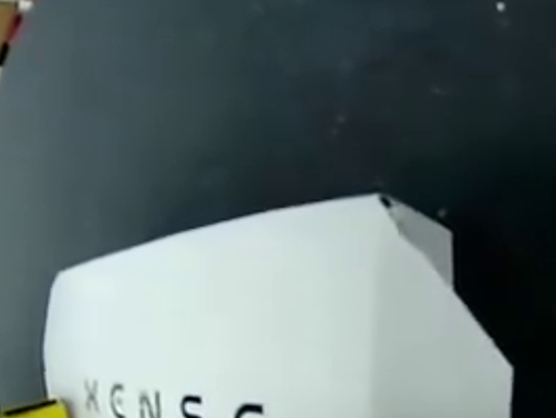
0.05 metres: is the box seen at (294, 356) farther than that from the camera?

yes

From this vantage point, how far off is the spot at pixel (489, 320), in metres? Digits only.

0.116

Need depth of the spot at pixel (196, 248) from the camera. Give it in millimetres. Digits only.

136

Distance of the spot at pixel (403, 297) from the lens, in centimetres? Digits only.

9.5

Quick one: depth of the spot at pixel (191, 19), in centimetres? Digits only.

24.9

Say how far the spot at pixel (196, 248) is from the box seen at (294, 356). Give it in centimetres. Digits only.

5.0

